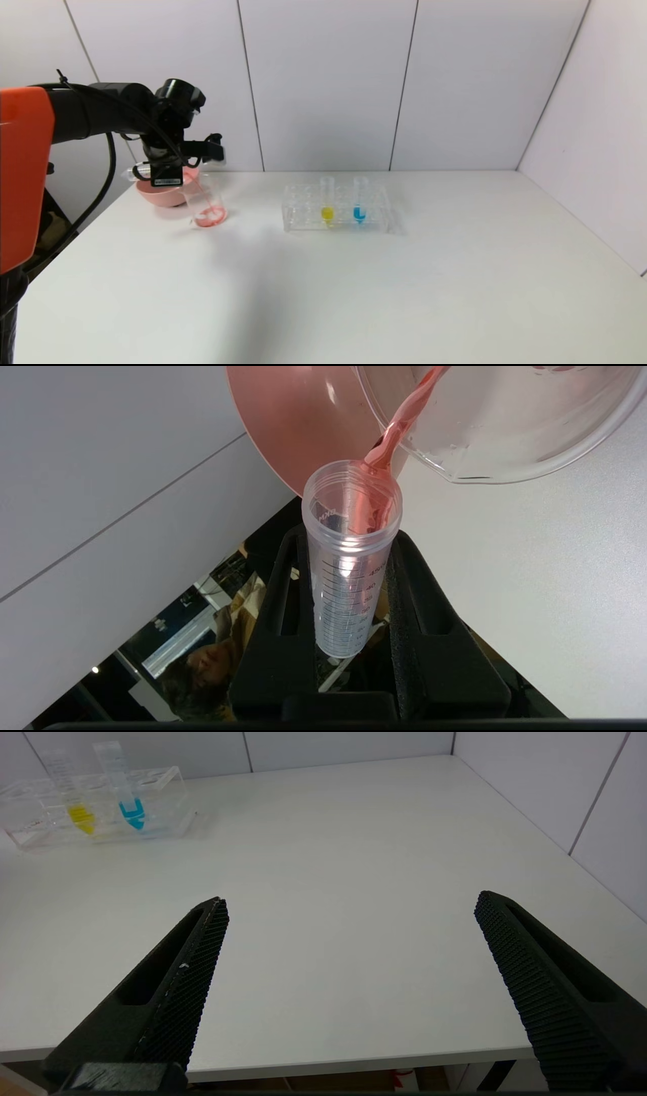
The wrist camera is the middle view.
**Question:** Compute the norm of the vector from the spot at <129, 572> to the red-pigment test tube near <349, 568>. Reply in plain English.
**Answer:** A string stretched from the spot at <129, 572> to the red-pigment test tube near <349, 568> would measure 44.5 cm.

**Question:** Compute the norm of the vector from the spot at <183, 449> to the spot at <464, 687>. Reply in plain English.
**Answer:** A string stretched from the spot at <183, 449> to the spot at <464, 687> would measure 37.3 cm.

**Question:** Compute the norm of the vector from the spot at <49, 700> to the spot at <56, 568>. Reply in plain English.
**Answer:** A string stretched from the spot at <49, 700> to the spot at <56, 568> would measure 37.4 cm.

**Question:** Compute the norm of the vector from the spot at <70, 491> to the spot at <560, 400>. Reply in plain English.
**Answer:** A string stretched from the spot at <70, 491> to the spot at <560, 400> would measure 36.8 cm.

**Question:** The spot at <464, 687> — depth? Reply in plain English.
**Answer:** Measured from the camera, the spot at <464, 687> is 6.5 cm away.

